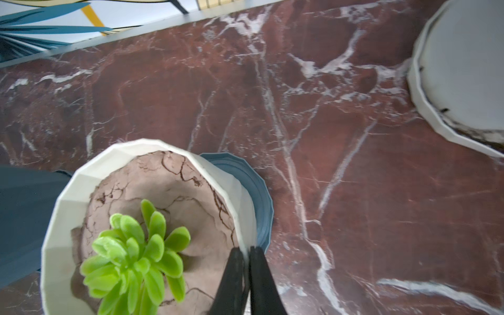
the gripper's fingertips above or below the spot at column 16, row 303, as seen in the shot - Above
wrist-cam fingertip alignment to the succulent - Left 2.6 in, down 0.3 in
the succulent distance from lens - 3.7 in
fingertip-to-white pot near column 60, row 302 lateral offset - Left 4.7 in
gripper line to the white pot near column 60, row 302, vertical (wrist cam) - Down 1.6 in
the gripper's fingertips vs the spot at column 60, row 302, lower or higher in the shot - Higher
